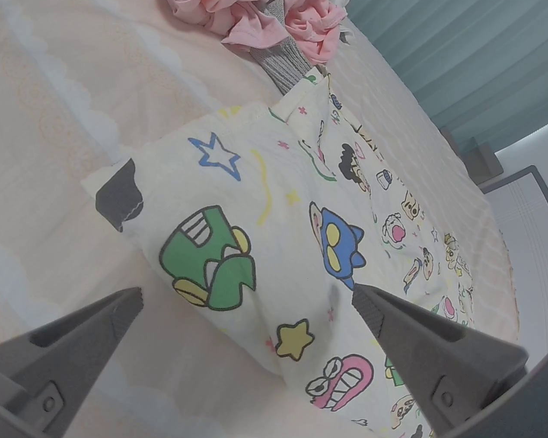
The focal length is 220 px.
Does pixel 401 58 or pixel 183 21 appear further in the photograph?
pixel 401 58

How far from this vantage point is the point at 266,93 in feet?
0.61

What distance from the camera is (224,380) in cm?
10.1

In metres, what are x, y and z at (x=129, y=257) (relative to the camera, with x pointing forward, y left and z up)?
(0.090, 0.065, -0.020)

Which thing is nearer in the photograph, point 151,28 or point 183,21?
point 151,28

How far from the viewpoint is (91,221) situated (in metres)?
0.08

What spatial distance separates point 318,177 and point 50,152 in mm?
152

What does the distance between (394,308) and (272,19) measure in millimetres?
246

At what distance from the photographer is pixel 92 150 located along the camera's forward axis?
87 millimetres

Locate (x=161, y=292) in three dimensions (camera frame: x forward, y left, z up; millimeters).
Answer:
(96, 51, -36)

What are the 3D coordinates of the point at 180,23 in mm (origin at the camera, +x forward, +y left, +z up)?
(144, 82, 176)

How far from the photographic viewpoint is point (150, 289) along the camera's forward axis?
0.304 ft

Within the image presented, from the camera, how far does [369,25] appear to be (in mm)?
933

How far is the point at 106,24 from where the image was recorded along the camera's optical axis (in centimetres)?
9.9

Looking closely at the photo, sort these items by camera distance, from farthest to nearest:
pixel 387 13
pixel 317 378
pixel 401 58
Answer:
pixel 401 58 → pixel 387 13 → pixel 317 378

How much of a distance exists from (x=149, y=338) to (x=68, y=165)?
0.09 metres

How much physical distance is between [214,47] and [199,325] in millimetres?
218

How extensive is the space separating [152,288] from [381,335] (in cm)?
9.8

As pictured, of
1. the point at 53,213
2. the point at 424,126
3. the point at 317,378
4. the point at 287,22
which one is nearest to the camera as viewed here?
the point at 53,213

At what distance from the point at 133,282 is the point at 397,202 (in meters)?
0.30

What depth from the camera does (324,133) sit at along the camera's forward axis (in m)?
0.20

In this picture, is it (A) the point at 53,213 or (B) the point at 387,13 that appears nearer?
(A) the point at 53,213

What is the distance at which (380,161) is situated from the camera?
0.948ft
